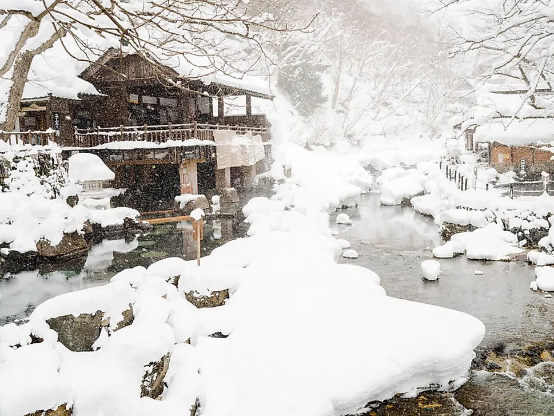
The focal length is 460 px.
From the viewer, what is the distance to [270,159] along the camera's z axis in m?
33.2

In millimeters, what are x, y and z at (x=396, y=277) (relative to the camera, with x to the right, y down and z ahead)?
(3517, 2052, 13351)

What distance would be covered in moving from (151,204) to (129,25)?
15.6 metres

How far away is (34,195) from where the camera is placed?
1489 centimetres

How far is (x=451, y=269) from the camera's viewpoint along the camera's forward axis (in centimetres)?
1414

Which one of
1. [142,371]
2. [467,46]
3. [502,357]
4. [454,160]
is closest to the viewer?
[142,371]

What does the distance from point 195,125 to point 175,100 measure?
725 cm

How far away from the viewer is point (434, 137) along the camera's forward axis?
160 ft

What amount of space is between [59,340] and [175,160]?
14149mm

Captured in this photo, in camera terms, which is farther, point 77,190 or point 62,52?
point 62,52

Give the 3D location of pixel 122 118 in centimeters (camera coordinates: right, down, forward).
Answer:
(-766, -443, 2277)

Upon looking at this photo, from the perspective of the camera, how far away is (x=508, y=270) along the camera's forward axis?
45.5 ft

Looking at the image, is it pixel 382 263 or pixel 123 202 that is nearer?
pixel 382 263

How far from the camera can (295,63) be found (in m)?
35.0

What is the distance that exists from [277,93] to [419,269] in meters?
28.6

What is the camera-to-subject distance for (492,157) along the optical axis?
26.5 meters

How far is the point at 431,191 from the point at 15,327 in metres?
23.9

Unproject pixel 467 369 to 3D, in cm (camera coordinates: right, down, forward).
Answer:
(328, 278, 779)

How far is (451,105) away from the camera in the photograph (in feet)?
163

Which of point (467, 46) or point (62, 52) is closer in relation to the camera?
point (467, 46)

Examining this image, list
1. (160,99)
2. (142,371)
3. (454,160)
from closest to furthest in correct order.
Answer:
1. (142,371)
2. (160,99)
3. (454,160)

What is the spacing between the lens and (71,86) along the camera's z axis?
2126cm

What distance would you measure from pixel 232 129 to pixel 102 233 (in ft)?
34.9
